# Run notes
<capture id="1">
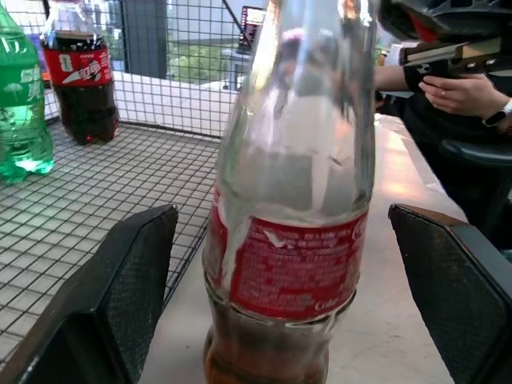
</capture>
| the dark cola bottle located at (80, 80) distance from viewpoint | 0.321 metres |
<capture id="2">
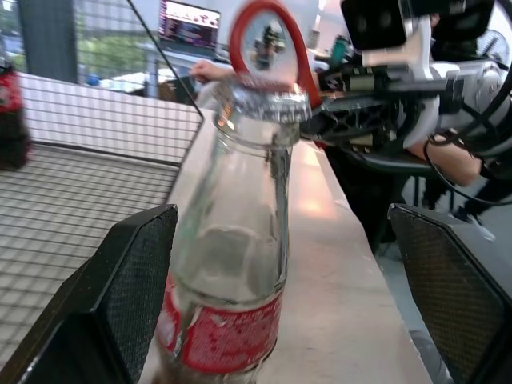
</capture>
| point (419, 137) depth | 0.223 metres |
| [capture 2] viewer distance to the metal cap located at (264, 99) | 0.101 metres |
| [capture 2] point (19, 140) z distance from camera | 0.332 metres |
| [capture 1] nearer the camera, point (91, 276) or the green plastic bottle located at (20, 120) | Point (91, 276) |
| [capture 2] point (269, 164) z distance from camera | 0.113 metres |
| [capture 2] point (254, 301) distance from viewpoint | 0.117 metres |
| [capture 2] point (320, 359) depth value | 0.210 metres |
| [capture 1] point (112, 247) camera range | 0.069 metres |
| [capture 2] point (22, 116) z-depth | 0.327 metres |
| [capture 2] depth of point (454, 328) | 0.066 metres |
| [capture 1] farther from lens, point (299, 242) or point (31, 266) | Point (31, 266) |
